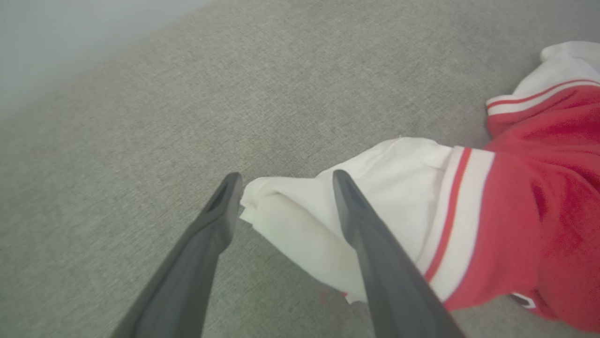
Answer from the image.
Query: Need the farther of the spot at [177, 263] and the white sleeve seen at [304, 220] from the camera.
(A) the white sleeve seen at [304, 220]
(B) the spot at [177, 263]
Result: (A)
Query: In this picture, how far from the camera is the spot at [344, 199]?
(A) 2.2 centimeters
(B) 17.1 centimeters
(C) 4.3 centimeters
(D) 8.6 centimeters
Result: (D)
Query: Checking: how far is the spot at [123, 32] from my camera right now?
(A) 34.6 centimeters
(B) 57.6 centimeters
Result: (A)
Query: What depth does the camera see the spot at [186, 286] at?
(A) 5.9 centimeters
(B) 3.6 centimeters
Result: (A)
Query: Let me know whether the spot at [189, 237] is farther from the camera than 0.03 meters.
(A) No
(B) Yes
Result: (B)
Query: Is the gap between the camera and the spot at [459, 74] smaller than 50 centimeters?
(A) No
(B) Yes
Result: (B)
